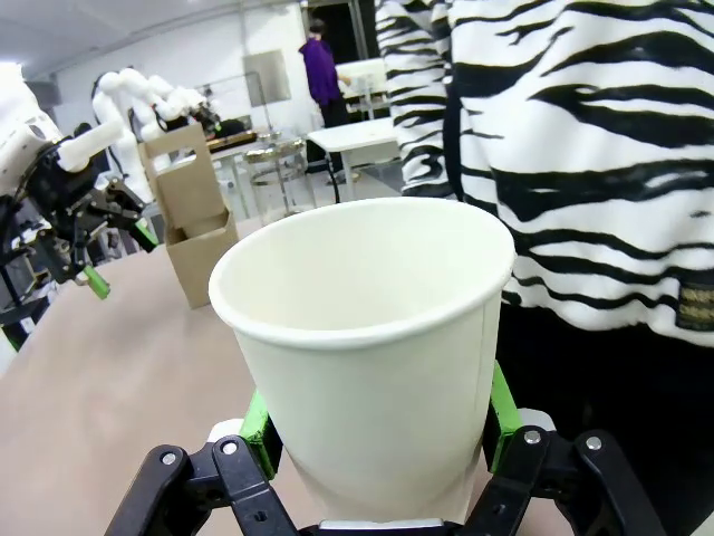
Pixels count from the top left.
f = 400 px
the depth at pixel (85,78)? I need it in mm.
Approximately 4601 mm.
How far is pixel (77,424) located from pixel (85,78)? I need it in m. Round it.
Approximately 6.51 m.
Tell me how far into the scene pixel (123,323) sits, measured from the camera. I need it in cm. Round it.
Approximately 51 cm.
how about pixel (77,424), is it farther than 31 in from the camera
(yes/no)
No.
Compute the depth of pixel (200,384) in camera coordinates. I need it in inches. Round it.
Approximately 15 in.
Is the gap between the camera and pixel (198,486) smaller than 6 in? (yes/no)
Yes.
